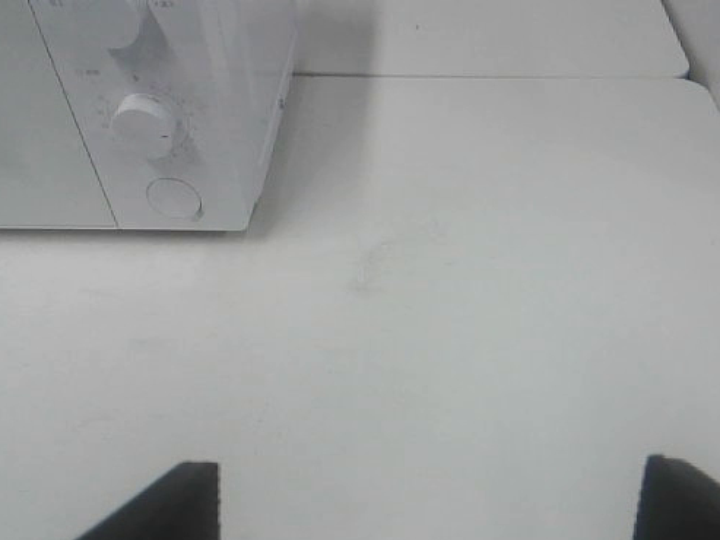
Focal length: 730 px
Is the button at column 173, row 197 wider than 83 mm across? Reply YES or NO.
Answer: NO
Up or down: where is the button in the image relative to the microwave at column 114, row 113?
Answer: down
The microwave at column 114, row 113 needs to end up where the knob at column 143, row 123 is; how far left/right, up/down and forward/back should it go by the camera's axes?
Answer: right 23 mm / down 10 mm / back 13 mm
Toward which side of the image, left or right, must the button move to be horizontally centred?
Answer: right
